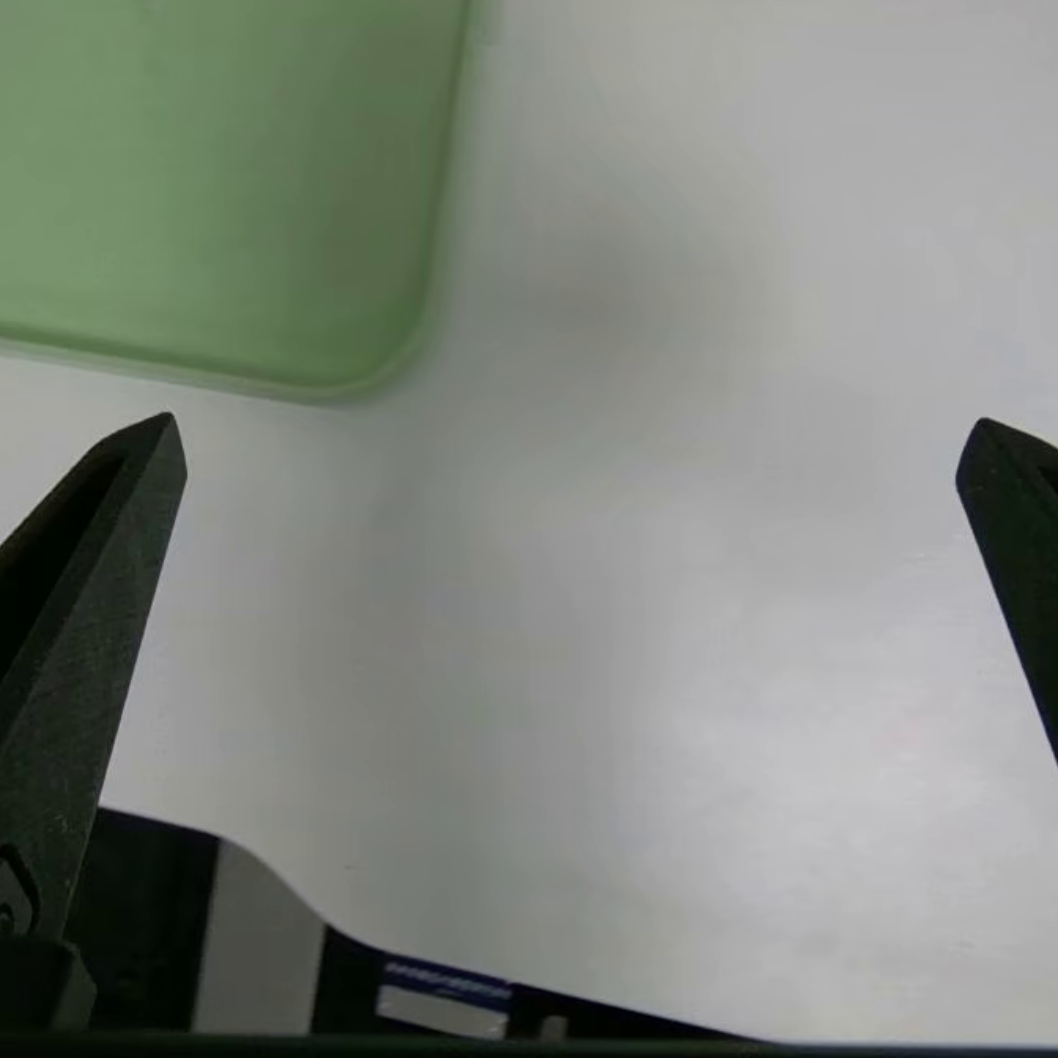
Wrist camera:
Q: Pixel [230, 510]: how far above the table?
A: 0.0 centimeters
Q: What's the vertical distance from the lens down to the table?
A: 30.3 centimeters
